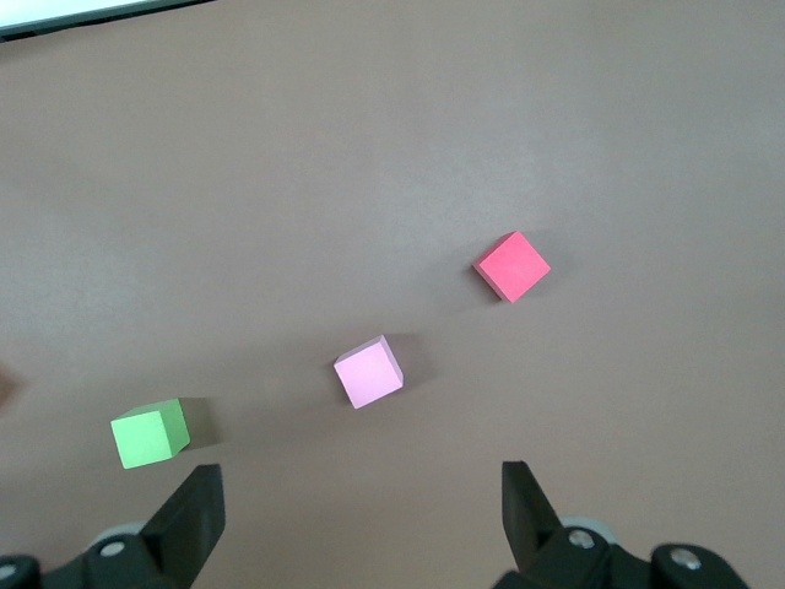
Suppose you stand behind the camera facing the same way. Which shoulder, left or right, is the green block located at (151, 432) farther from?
Right.
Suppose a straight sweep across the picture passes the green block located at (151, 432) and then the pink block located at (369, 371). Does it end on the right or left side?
Right.
